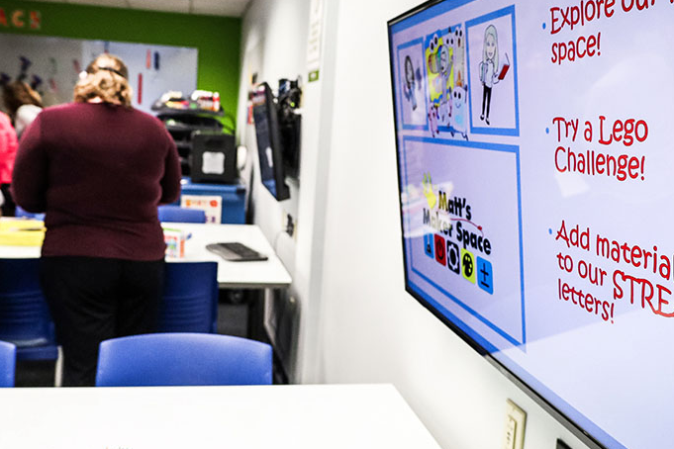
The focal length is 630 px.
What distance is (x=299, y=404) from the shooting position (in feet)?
5.24

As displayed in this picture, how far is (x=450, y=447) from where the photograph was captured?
5.04 feet

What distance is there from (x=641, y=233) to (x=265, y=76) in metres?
4.65

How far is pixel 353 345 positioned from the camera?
7.68ft

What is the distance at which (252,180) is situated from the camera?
5528 millimetres

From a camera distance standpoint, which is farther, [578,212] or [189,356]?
[189,356]

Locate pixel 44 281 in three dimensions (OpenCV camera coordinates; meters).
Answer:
(-1.05, 0.20, 2.24)

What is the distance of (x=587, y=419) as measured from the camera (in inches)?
36.1

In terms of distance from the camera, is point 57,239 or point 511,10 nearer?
point 511,10

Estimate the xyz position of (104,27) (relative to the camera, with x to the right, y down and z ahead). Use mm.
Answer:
(-2660, -2257, 7083)

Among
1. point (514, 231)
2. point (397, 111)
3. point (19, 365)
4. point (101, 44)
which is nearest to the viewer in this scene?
point (514, 231)

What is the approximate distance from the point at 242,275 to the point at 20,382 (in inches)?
58.8

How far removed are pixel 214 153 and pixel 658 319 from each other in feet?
14.9

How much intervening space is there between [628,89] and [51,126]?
186cm

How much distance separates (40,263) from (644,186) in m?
2.04

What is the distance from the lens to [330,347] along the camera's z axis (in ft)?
8.71

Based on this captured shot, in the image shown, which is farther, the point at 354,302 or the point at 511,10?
the point at 354,302

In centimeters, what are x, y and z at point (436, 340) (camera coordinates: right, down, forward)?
(25, 29, 163)

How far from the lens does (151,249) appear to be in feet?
7.60

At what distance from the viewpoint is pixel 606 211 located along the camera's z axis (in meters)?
0.85

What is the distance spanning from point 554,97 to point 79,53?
23.3ft

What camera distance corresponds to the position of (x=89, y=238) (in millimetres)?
2184

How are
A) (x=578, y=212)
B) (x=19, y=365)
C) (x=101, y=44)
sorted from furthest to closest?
(x=101, y=44) > (x=19, y=365) > (x=578, y=212)
